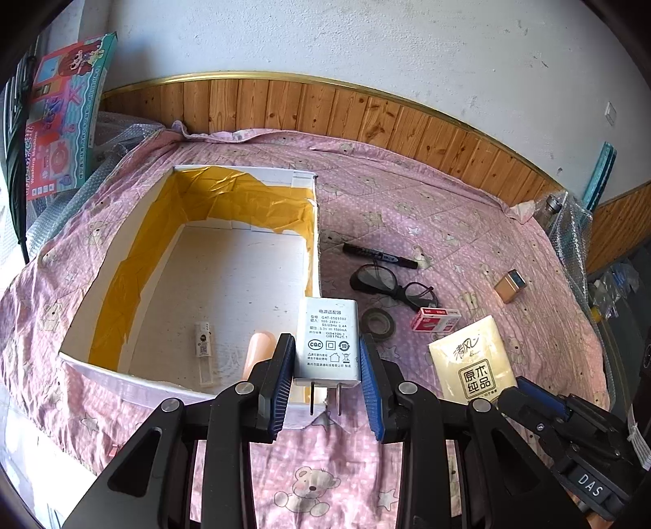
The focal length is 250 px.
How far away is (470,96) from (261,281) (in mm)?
753

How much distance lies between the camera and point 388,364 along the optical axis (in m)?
0.09

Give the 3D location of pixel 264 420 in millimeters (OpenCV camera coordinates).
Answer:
(-19, 45, 68)

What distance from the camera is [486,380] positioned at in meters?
0.13

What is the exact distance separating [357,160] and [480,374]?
2.165ft

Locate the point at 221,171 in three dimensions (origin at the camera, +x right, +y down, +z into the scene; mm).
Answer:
(-150, -151, 315)

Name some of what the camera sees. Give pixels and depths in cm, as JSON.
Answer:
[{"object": "peach cylinder", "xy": [257, 349], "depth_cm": 23.6}, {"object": "box", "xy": [191, 169], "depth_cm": 30.5}, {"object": "small white stick", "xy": [202, 346], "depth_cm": 25.3}, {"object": "white charger", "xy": [327, 339], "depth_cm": 11.1}]

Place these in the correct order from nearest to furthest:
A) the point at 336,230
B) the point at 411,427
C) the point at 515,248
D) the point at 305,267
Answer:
the point at 411,427 < the point at 305,267 < the point at 336,230 < the point at 515,248

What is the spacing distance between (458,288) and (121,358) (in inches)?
20.65

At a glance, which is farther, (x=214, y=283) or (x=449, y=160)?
(x=449, y=160)

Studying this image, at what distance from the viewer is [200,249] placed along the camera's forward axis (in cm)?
35.8

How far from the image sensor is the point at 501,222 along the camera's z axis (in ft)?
2.17

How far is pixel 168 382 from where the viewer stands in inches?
8.80

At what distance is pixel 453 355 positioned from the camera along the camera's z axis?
0.494ft

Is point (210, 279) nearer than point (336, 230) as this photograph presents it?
Yes

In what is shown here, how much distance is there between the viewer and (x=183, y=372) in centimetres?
23.6

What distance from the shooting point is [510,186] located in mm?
682

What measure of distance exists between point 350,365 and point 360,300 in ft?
0.82
